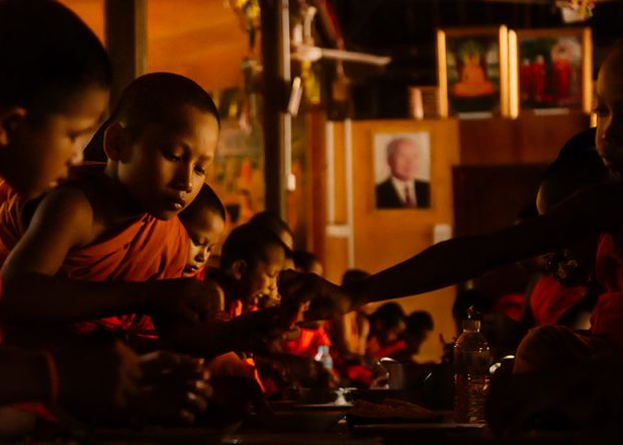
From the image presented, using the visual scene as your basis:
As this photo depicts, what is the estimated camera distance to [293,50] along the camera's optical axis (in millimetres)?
9564

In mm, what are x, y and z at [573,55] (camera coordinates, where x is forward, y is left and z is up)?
(11500, -2645, 1687)

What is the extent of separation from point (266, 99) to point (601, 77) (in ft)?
21.3

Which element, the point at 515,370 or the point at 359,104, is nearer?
the point at 515,370

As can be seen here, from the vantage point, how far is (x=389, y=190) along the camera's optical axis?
35.7 feet

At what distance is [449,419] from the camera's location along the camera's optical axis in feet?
9.94

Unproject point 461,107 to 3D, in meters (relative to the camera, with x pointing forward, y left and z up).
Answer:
(11.59, -1.53, 1.17)

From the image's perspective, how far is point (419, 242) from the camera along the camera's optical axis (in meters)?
10.9

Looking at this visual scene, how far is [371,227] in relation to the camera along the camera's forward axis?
10831mm

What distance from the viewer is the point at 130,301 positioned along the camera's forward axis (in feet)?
7.78

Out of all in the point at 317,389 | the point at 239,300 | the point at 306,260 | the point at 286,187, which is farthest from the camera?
the point at 286,187

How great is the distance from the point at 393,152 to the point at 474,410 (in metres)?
8.00

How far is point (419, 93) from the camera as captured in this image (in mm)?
14528

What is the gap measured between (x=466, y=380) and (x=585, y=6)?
7.64 m

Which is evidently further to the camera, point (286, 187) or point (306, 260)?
point (286, 187)

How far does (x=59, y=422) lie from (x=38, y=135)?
2.69 ft

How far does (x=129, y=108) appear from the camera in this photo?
111 inches

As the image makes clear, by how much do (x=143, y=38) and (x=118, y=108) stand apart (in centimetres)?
189

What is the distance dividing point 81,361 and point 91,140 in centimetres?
220

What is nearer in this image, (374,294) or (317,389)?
(374,294)

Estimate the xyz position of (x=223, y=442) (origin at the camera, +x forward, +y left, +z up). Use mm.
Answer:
(1996, 157, -391)

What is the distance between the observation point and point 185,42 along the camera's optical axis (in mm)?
8276

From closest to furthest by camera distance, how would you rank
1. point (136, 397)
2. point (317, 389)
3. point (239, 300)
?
1. point (136, 397)
2. point (317, 389)
3. point (239, 300)
